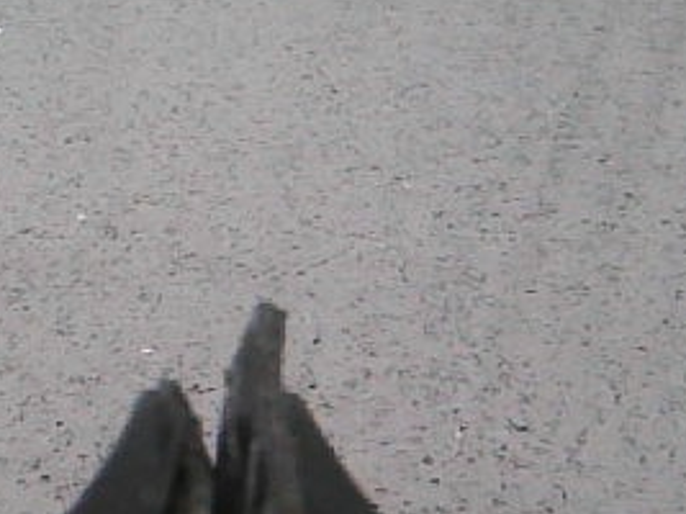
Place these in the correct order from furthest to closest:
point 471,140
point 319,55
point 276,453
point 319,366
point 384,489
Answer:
point 319,55 → point 471,140 → point 319,366 → point 384,489 → point 276,453

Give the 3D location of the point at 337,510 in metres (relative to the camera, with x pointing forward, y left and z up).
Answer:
(0.092, 0.000, -0.018)

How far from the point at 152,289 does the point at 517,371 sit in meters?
0.11

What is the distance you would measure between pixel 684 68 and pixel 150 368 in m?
0.28

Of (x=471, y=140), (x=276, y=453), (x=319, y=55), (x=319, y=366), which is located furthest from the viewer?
(x=319, y=55)

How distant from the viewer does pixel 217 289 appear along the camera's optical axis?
39.5cm

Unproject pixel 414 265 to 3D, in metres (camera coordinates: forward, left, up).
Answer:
(0.409, -0.023, -0.003)

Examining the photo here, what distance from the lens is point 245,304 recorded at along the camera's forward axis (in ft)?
1.28

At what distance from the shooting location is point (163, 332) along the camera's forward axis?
37.7 cm

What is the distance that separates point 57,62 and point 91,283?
0.498 feet

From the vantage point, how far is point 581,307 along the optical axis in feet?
1.30

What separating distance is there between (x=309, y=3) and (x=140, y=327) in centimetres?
23.4

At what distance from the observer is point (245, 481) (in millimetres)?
101

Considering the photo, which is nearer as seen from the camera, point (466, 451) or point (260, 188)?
point (466, 451)

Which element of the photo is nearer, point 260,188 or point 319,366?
point 319,366

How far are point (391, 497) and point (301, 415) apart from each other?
0.742ft

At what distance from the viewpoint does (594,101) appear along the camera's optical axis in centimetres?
50.0

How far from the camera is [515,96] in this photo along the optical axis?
501 millimetres

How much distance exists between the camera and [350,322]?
1.265ft

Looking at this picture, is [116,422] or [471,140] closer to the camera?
[116,422]

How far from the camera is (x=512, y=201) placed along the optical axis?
1.448ft

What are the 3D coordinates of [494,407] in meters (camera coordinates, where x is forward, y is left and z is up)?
(0.359, -0.042, -0.042)

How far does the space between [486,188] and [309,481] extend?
1.178ft
